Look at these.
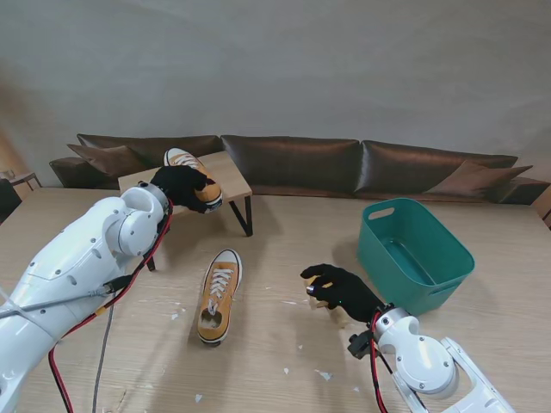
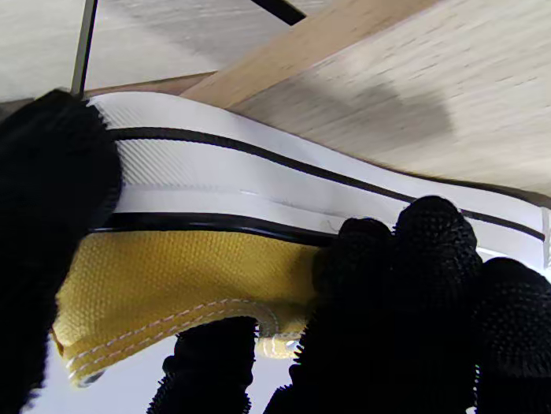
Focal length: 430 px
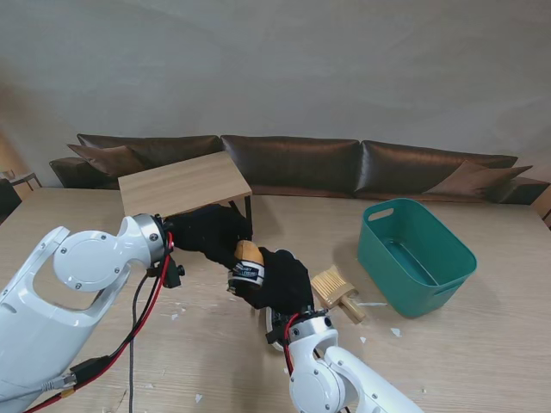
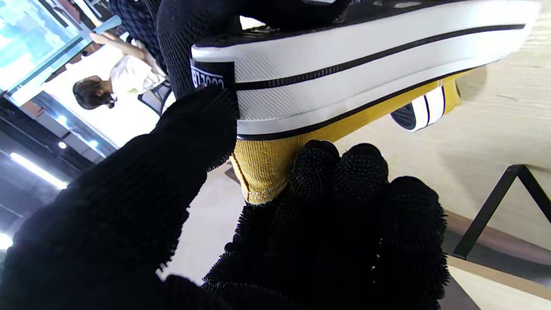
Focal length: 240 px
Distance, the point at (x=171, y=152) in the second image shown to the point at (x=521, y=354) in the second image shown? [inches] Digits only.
3.5
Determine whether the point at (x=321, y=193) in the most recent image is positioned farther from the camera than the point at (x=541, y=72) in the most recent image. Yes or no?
No.
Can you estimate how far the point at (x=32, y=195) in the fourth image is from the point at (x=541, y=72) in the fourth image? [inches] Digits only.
158.4
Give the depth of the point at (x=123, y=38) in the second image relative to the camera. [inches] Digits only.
13.9
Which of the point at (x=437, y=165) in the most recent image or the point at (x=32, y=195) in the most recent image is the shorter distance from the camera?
point at (x=437, y=165) in the most recent image
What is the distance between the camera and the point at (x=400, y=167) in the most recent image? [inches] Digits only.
18.7
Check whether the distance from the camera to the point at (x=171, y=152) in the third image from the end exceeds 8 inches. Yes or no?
No.
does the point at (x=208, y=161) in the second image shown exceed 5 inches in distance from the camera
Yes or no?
No.
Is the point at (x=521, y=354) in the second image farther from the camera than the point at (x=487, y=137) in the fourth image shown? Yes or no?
No.
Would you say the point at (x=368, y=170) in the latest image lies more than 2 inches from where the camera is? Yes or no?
Yes.
